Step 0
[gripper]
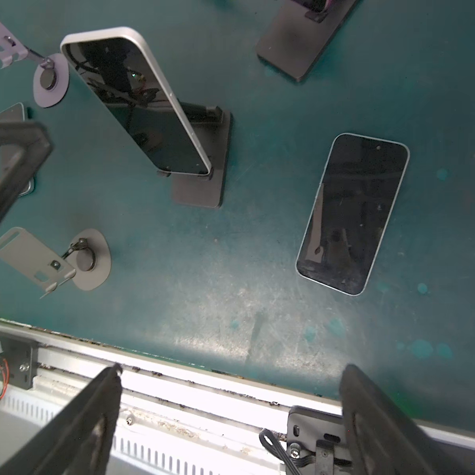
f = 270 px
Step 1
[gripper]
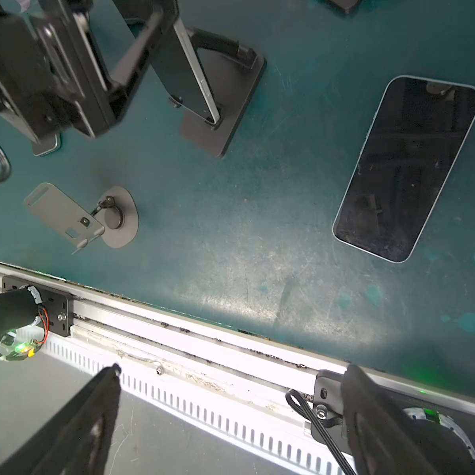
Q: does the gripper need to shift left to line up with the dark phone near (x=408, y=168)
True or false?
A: false
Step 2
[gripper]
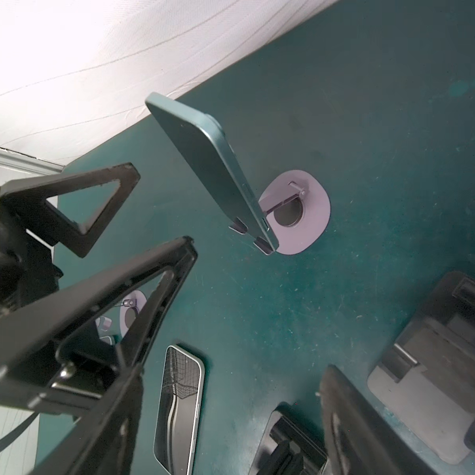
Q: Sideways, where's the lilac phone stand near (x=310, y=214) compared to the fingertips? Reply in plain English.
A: Best guess: 9 cm right.
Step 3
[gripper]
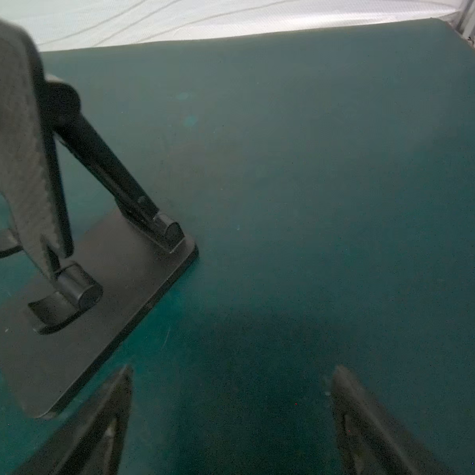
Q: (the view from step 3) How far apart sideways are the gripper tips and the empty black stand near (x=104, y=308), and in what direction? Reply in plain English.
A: Something like 7 cm left.
